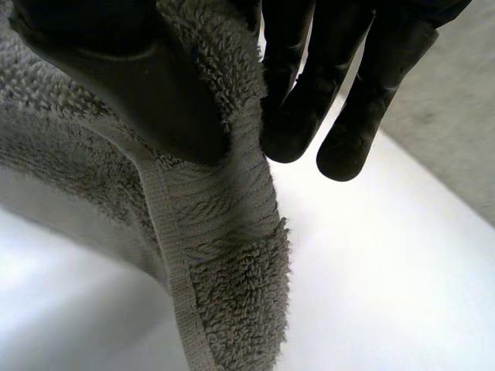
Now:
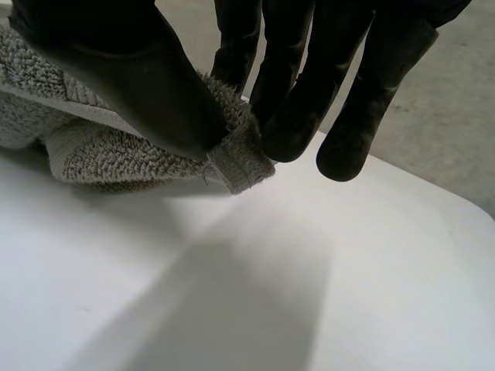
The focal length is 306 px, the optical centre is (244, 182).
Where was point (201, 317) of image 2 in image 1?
out of view
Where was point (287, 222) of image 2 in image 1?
[384, 302]
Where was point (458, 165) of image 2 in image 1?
out of view
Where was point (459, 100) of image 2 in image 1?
out of view
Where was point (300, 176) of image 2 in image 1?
[404, 238]
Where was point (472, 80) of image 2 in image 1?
out of view
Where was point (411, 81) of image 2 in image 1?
out of view
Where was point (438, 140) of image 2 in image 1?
out of view
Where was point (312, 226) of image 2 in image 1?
[409, 313]
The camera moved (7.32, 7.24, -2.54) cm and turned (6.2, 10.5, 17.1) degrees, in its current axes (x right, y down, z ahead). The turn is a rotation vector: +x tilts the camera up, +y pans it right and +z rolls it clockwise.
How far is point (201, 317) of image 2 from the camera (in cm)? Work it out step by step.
Same point in image 1: out of view, so can't triangulate
Depth ~ 22.3 cm
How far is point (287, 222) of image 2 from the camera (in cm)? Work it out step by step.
Same point in image 1: (384, 302)
Lens distortion: small
Corrected for the turn = (384, 302) rotated by (-6.2, -10.5, -17.1) degrees = (358, 293)
Parallax in x = 358 - 287 = 71 px
Pixels from centre = 358 - 244 = 114 px
Depth = (focal length * move right - pixels from centre * move ahead) / parallax = (306 * 7.32 - 114 * (-2.54)) / 71 = (2239.92 - (-289.56)) / 71 = 2529.48 / 71 = 35.6 cm
